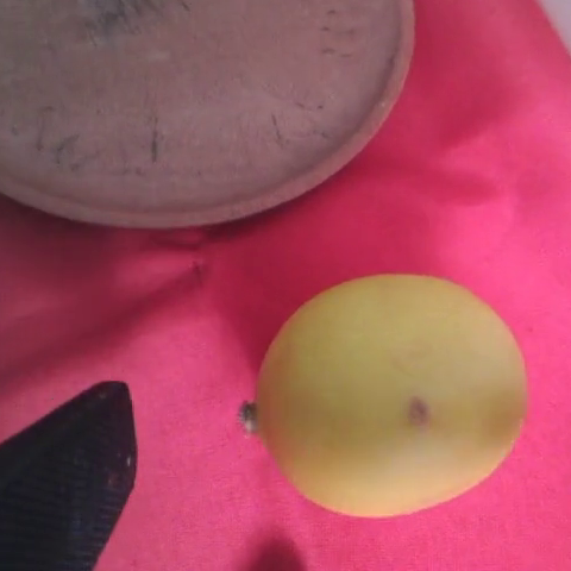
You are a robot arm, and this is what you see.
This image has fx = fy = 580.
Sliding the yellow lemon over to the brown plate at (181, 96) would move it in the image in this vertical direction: up.
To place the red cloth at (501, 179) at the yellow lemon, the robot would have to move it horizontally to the left in the image.
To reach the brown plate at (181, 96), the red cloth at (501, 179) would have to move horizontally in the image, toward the left.
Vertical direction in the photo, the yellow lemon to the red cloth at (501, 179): up.
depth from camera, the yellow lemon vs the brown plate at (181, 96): closer
